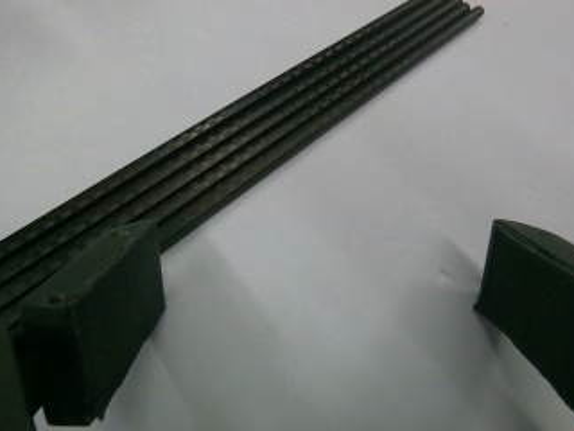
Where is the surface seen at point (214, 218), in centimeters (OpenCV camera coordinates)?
(-2.1, 0.1, 11.3)

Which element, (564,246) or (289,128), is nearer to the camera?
(564,246)

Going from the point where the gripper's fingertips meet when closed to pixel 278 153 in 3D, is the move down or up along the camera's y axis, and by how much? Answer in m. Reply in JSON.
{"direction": "up", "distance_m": 0.025}

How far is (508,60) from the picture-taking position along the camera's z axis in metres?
0.141

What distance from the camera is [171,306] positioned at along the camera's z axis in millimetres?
102

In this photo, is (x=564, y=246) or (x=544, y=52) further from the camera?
(x=544, y=52)

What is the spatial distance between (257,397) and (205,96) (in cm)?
9.7

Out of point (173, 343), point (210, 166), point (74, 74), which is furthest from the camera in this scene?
point (74, 74)

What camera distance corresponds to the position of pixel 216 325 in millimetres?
99

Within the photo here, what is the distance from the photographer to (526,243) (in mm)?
73

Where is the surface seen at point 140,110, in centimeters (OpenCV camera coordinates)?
(-4.9, -3.6, 13.2)

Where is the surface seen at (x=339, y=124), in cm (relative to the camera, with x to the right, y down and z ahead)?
(1.7, -3.0, 12.8)

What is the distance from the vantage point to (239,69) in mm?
140

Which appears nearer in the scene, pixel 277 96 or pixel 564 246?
pixel 564 246

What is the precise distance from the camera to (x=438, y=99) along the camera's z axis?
5.22 inches

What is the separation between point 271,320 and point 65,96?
10.7 centimetres

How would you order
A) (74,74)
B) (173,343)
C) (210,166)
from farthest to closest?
(74,74) → (210,166) → (173,343)

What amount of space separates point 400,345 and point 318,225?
38 millimetres

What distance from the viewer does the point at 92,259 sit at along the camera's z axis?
0.223 feet

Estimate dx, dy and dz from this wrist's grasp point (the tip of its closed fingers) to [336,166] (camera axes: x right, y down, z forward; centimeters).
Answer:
(0.6, -2.2, 0.8)

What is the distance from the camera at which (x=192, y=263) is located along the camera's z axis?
0.351ft

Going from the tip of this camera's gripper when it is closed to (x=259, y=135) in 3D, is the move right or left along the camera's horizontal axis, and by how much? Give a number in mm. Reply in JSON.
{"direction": "left", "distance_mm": 18}

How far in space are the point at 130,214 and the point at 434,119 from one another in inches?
3.95

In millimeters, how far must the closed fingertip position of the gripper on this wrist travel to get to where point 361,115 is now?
46

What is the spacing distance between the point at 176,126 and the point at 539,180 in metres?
0.115

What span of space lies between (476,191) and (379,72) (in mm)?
53

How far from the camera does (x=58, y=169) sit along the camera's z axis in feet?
0.398
